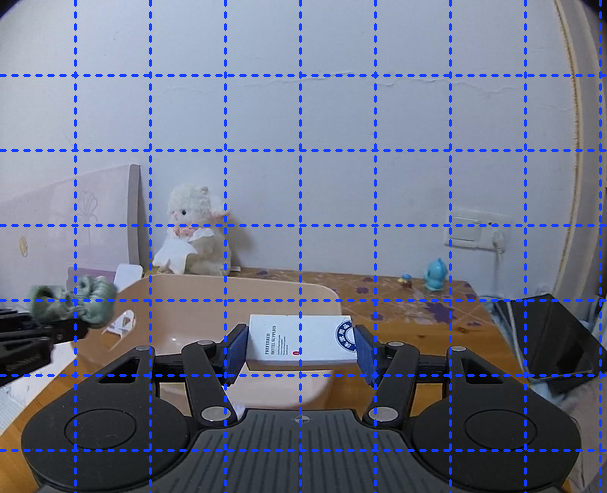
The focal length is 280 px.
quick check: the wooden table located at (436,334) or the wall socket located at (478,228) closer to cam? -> The wooden table.
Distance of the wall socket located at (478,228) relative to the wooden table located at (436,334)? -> 11.8 inches.
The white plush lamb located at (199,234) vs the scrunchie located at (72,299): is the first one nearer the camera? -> No.
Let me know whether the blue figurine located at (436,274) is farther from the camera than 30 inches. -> No.
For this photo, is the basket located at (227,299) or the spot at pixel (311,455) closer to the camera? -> The spot at pixel (311,455).
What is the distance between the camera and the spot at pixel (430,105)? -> 19.1 inches.
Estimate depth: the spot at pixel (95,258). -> 26.9 inches.
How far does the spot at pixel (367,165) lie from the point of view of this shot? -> 22.3 inches.
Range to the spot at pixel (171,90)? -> 21.8 inches.
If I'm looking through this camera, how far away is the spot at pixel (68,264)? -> 28.3 inches.
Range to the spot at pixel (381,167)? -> 22.1 inches.
